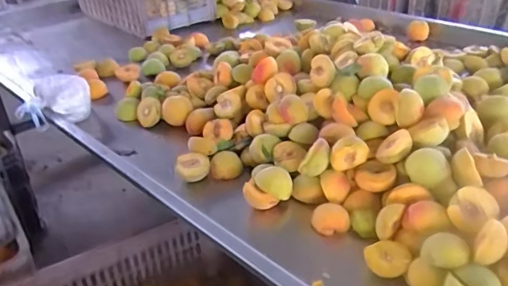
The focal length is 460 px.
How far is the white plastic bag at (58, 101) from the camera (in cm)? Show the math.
Endpoints: (15, 113), (91, 96)
Real size: about 17.2 cm
Size in the image = sqrt((91 - 15)^2 + (113 - 96)^2) = 78 px
Depth = focal length * real size / size in the image = 460 * 17.2 / 78 = 101.4 cm
